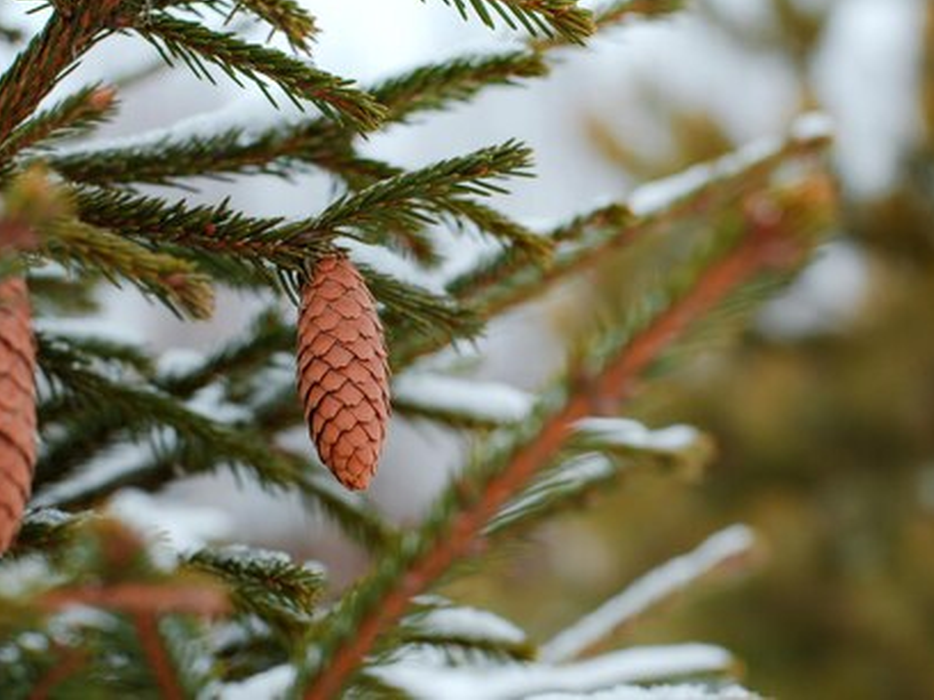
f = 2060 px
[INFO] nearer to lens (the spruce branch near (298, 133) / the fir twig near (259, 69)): the fir twig
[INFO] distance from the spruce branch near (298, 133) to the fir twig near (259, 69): 12 centimetres
